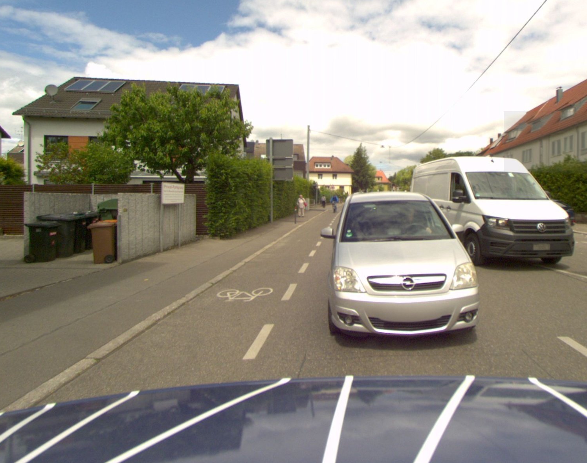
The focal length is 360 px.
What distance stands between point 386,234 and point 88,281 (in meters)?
5.89

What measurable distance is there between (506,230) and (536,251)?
84cm

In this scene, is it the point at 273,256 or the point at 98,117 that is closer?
the point at 273,256

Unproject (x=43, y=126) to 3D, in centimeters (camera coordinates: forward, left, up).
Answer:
(2516, 1561, 687)

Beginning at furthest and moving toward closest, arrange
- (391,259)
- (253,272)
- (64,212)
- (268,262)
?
(64,212) → (268,262) → (253,272) → (391,259)

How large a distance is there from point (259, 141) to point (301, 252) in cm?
5090

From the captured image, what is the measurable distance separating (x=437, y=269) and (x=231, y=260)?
6997 millimetres

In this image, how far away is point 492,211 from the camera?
7236 mm

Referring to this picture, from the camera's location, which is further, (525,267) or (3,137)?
(3,137)

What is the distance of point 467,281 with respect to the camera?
11.6 feet

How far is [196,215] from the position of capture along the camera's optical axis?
13.5m

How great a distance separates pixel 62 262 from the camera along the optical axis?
9.77 m

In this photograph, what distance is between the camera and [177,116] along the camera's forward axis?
43.9 ft

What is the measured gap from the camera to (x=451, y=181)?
838 centimetres

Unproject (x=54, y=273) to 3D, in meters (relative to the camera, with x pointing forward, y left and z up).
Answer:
(8.72, 4.99, -0.84)

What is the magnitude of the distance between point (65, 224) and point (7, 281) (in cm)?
187

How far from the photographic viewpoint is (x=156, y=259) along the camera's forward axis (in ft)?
33.2

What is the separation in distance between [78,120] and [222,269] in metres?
21.8

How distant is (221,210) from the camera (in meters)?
12.9

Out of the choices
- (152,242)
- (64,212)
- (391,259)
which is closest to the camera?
(391,259)

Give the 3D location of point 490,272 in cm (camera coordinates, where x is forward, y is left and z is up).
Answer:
(706, -416, -88)

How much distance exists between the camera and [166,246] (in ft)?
36.2

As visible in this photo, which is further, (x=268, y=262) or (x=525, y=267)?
(x=268, y=262)
